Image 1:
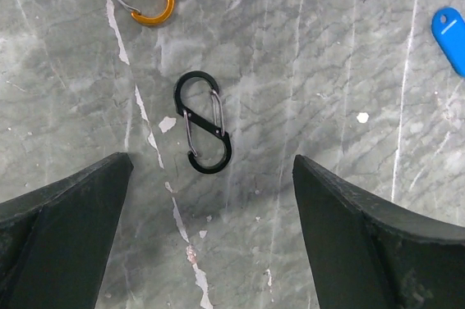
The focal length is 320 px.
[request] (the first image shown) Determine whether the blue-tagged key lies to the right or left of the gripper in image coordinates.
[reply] right
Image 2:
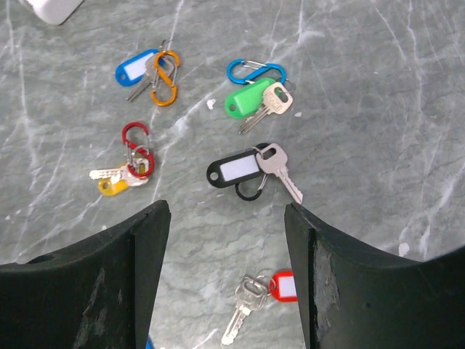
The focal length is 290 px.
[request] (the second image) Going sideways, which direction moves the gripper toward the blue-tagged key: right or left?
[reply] left
